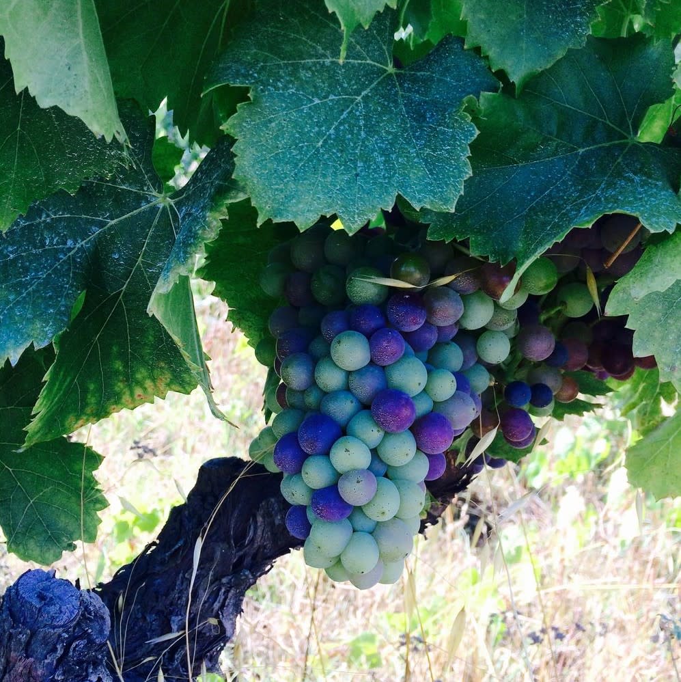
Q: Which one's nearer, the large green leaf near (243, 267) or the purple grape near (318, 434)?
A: purple grape
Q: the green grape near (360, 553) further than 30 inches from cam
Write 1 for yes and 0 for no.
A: 0
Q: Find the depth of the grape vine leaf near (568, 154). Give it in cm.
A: 43.6
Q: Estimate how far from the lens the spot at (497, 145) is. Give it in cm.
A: 43.3
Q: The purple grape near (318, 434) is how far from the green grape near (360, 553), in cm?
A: 4.5
